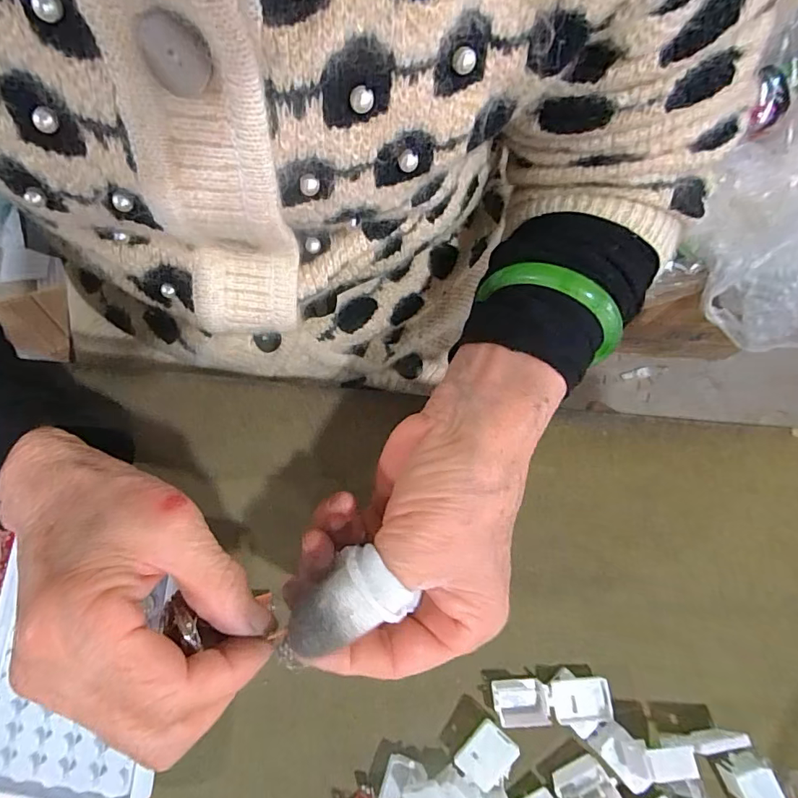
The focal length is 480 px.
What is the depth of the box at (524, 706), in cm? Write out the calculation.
Endpoints: (492, 705), (549, 705)
Actual size ~ 2.9 cm
Size in the image = 549 - 492 = 57 px
Distance from the camera = focal length * actual size / size in the image = 480 * 2.9 / 57 = 24.4 cm
